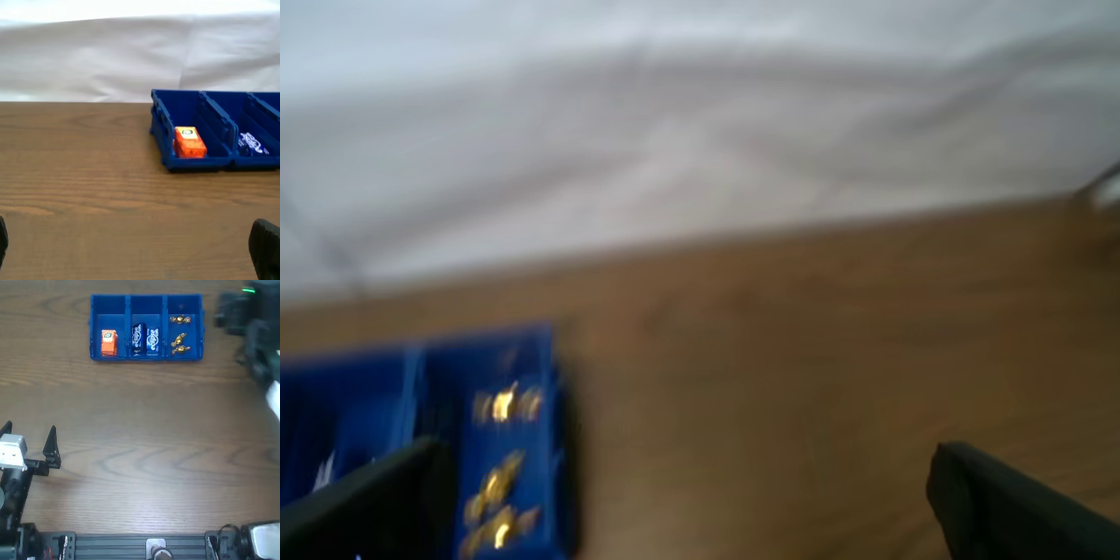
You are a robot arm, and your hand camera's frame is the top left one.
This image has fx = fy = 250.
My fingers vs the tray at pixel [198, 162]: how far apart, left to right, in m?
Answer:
right 0.099
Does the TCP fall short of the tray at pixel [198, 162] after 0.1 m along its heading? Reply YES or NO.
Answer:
YES
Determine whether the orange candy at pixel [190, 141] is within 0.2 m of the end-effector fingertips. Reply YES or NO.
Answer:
NO
